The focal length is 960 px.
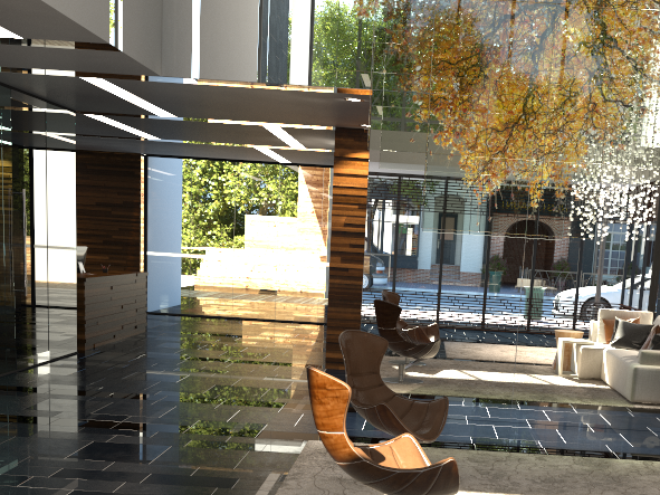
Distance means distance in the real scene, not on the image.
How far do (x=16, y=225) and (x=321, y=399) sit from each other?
6.54 meters

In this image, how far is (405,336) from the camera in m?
8.59

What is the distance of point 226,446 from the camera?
7002 millimetres

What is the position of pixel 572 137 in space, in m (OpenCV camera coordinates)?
(1.86, -0.83, 7.55)

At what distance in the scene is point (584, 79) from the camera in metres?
7.54

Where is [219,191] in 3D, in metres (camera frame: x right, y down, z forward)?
(-1.95, -0.94, 18.03)

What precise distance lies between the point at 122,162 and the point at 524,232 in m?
11.5

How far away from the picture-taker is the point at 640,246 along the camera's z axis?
27.5 ft

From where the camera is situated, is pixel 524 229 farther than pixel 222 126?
No

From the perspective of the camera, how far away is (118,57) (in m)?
8.00

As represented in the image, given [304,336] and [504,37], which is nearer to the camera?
[504,37]

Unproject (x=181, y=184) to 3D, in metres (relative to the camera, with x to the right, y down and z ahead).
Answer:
(-2.63, -1.05, 18.09)

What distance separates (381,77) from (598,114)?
1674mm

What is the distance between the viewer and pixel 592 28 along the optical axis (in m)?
7.53

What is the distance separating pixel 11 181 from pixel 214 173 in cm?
799

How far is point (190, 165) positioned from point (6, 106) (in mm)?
8040

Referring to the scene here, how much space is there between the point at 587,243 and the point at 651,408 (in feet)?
5.24

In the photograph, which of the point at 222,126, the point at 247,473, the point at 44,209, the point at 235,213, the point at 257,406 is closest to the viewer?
the point at 247,473

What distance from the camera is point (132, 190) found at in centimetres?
1783

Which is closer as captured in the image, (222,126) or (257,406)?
(257,406)

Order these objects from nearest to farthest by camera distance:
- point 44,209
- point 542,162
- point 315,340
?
point 542,162 → point 44,209 → point 315,340

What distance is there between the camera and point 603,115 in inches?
296

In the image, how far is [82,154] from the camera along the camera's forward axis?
17.9 m
